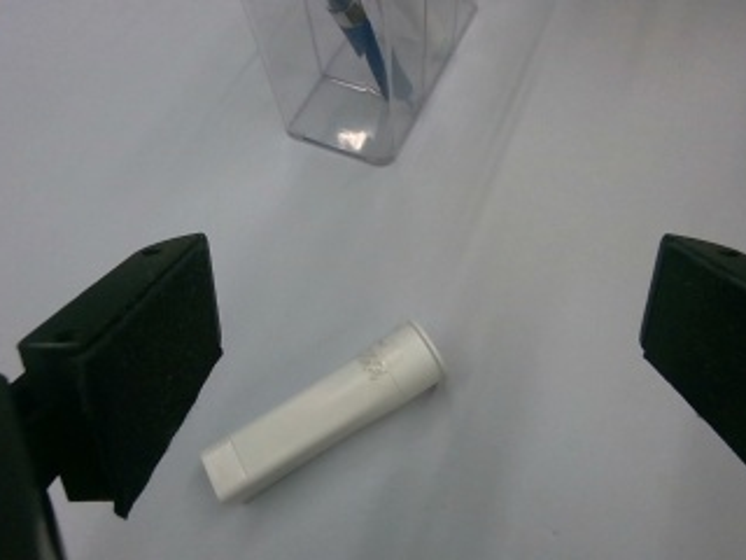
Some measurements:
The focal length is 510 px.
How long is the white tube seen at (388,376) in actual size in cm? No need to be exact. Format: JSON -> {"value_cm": 9}
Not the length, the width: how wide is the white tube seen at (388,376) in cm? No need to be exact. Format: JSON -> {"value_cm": 2}
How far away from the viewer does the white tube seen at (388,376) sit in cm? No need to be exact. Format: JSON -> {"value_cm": 18}
